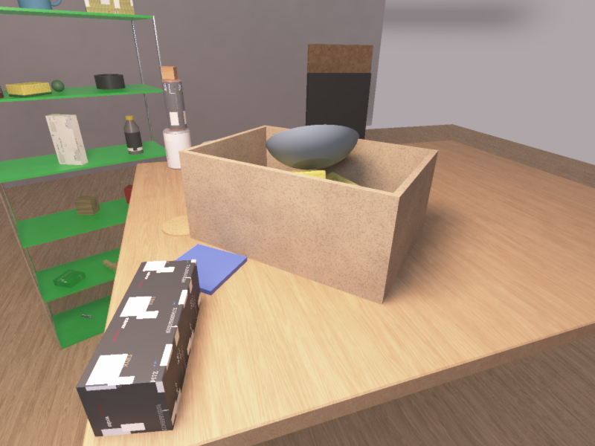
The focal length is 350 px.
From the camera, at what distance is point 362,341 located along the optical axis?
45.1cm

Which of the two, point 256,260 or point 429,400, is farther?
point 429,400

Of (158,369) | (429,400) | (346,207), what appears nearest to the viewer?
(158,369)

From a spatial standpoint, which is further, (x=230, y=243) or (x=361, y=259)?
(x=230, y=243)

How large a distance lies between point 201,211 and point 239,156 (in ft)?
0.534

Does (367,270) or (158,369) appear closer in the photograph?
(158,369)

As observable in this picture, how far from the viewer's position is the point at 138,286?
43.0cm

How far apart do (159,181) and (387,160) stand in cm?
60.6

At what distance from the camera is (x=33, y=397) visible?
1.308m

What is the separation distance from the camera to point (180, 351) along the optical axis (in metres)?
0.381

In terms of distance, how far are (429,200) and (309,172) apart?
0.398 meters

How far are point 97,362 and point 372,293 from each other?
0.351m

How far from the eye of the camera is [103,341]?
0.350m

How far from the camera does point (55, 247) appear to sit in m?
2.244

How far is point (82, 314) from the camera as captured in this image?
1676 mm

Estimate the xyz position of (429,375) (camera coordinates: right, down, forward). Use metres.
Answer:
(0.154, 0.178, 0.412)

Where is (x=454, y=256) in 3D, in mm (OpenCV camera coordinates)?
(283, 60, 640)

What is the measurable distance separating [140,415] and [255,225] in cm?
31.6

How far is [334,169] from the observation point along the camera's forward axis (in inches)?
29.52

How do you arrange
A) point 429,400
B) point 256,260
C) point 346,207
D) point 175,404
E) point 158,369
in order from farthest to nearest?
point 429,400, point 256,260, point 346,207, point 175,404, point 158,369

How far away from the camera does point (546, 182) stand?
100.2 centimetres

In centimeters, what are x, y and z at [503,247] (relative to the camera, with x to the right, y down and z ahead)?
(39.1, 4.7, 66.9)

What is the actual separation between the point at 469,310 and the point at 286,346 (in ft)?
0.891
